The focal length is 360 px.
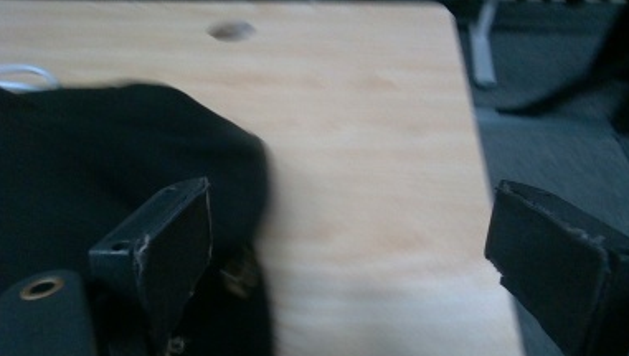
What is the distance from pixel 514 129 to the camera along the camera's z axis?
114.4cm

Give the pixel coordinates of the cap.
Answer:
(63, 190)

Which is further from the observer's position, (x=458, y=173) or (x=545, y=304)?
(x=458, y=173)

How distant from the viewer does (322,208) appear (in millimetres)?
230

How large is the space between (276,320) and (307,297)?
20 mm

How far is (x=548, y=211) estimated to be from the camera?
0.251ft

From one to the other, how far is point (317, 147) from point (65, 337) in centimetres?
22.8

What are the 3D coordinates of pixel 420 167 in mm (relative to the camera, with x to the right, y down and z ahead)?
(74, -7, 251)

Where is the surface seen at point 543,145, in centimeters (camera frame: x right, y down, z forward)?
(69.7, -9.8, 108.7)

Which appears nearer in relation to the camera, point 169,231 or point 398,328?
point 169,231

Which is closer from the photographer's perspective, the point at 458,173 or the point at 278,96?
the point at 458,173

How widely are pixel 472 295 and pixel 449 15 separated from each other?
34.9 cm

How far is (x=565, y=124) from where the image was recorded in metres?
1.148

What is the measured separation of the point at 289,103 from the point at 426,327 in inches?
8.23

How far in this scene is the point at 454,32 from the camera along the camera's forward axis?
0.389 m

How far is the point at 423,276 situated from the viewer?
0.637 ft

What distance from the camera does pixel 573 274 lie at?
0.068m

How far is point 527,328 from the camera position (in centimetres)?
73.1
